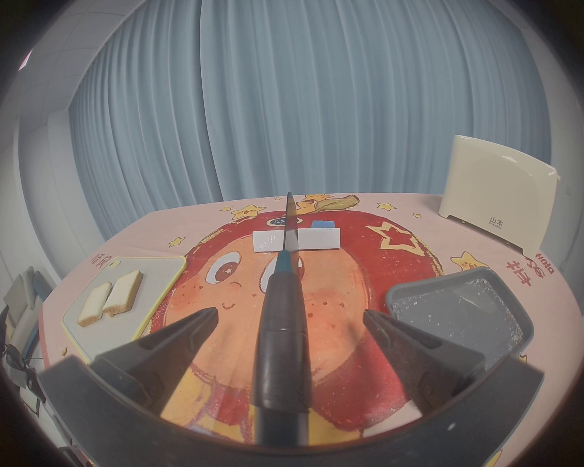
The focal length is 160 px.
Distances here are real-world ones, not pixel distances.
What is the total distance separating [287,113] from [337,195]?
61.8cm

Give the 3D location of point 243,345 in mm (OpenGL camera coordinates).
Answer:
(-38, -89, -107)

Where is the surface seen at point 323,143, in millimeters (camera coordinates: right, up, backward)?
(166, 468, -741)

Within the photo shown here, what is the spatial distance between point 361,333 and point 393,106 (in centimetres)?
97.3

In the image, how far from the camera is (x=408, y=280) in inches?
5.44

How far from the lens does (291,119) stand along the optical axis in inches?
27.89

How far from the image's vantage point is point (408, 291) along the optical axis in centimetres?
11.8

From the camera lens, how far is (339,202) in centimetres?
34.6

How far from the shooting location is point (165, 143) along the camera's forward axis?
843 millimetres

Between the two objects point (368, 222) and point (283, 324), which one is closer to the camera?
point (283, 324)

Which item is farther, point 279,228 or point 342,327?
point 279,228

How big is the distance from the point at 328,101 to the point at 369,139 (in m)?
0.289

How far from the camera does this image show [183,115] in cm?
72.8

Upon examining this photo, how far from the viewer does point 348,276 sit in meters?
0.159

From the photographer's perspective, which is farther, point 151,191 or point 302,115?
point 151,191

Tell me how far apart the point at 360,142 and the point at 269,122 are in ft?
1.650

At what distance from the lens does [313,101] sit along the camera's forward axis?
2.117 ft

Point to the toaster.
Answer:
(499, 182)

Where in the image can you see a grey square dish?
[457, 310]
